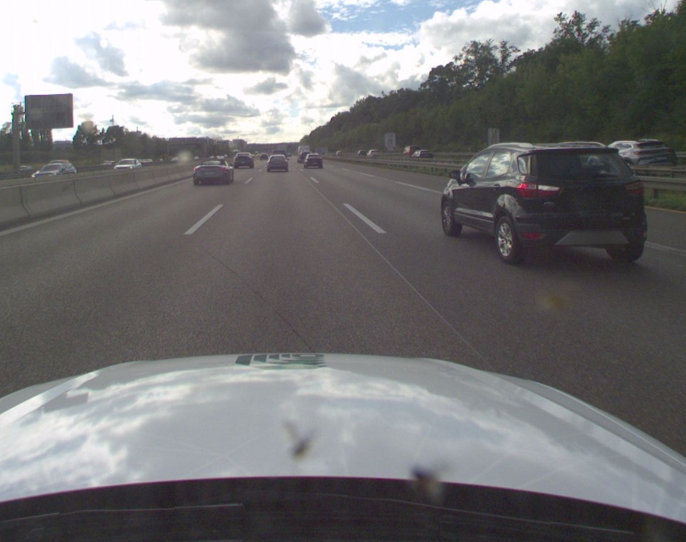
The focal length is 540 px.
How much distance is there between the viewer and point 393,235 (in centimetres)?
1021

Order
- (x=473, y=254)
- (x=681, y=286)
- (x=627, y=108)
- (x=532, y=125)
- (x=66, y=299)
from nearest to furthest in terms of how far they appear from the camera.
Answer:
(x=66, y=299), (x=681, y=286), (x=473, y=254), (x=627, y=108), (x=532, y=125)

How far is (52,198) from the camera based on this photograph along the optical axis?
47.2 feet

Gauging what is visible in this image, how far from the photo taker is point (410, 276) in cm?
692

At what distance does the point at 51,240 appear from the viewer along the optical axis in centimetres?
954

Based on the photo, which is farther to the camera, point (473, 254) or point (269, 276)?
point (473, 254)

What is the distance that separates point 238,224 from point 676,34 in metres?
41.5

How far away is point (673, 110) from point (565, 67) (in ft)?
54.1

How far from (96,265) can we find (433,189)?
15743 millimetres

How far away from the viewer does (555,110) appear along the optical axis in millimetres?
51729

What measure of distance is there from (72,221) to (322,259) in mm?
7594

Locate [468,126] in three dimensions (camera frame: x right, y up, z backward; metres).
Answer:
(17.41, 20.35, -77.08)

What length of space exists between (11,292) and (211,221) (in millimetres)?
6256

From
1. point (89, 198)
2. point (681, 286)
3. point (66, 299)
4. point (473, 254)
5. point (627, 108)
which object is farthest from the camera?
point (627, 108)

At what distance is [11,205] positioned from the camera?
12160mm

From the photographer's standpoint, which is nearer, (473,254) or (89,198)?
(473,254)

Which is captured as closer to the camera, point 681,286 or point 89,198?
point 681,286

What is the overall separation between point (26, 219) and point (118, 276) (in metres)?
7.76

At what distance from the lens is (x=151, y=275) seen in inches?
270

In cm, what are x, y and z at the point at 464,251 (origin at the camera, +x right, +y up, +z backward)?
(176, 35, -859)

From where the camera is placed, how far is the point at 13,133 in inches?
1928

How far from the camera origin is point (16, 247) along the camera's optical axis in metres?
8.64

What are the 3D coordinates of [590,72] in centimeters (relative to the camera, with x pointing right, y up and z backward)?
(2041, 1640, -4561)
